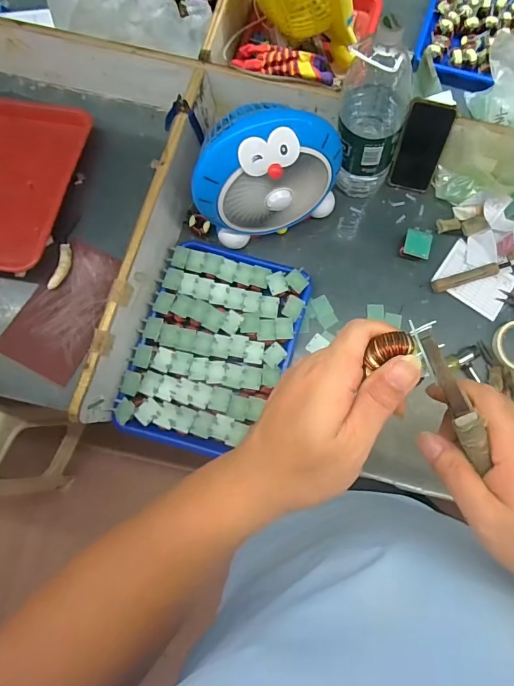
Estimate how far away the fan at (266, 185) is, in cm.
65.6
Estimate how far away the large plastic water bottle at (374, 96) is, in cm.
65.4
